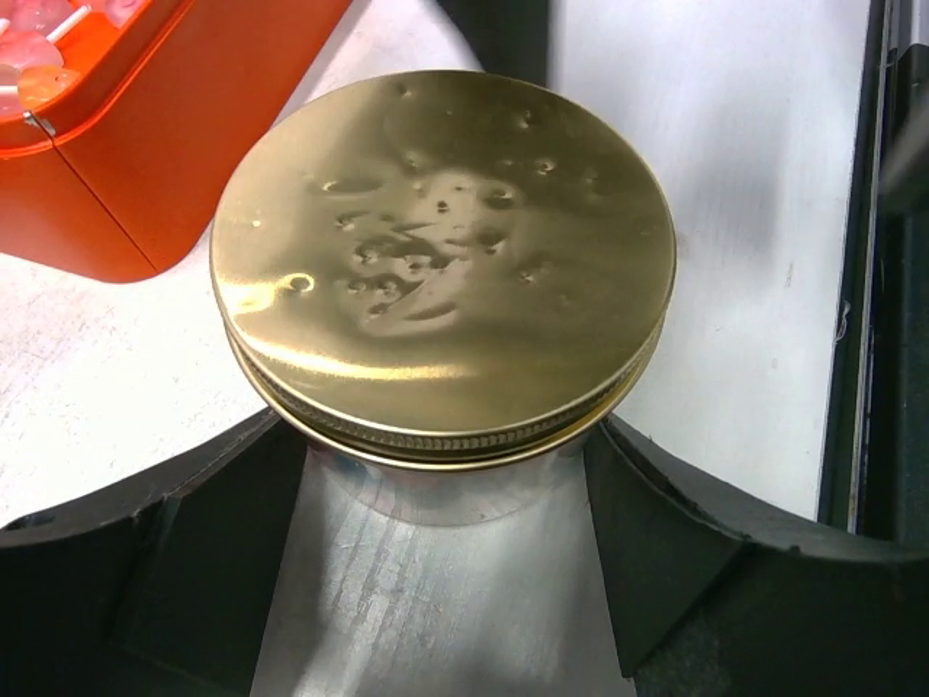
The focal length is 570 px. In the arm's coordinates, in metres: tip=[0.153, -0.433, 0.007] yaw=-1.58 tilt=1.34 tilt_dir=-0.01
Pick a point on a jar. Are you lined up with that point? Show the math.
Jar: pixel (447, 320)
Spot straight below the gripper: (442, 420)
Gap right in the image ≈ 0.002 m
Gap up in the image ≈ -0.005 m (measured parallel to the ground, though from here the point appears above the landing spot)
Image right, in the arm's axes = (cos(yaw), sin(yaw)) = (cos(-1.58), sin(-1.58)) = (-0.009, -1.000)
Image up, in the arm's axes = (-sin(yaw), cos(yaw)) = (1.000, -0.009)
Move = gap right · image right + gap up · image up = 0.002 · (-0.009, -1.000) + (-0.005) · (1.000, -0.009) = (-0.005, -0.002) m
Goal = tip + move = (0.153, -0.433) + (-0.005, -0.002) = (0.148, -0.435) m
Length of the move = √((-0.005)² + (-0.002)²) = 0.005 m
Lined up (within 0.02 m)? 0.005 < 0.02, so yes
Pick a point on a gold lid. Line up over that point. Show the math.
Gold lid: pixel (444, 263)
Spot straight below the gripper: (442, 420)
Gap right in the image ≈ 0.001 m
Gap up in the image ≈ 0.006 m
Image right, in the arm's axes = (cos(yaw), sin(yaw)) = (cos(-1.58), sin(-1.58)) = (-0.009, -1.000)
Image up, in the arm's axes = (-sin(yaw), cos(yaw)) = (1.000, -0.009)
Move = gap right · image right + gap up · image up = 0.001 · (-0.009, -1.000) + 0.006 · (1.000, -0.009) = (0.006, -0.001) m
Goal = tip + move = (0.153, -0.433) + (0.006, -0.001) = (0.159, -0.434) m
Length of the move = √(0.006² + (-0.001)²) = 0.006 m
Already lined up (within 0.02 m)? 0.006 < 0.02, so yes
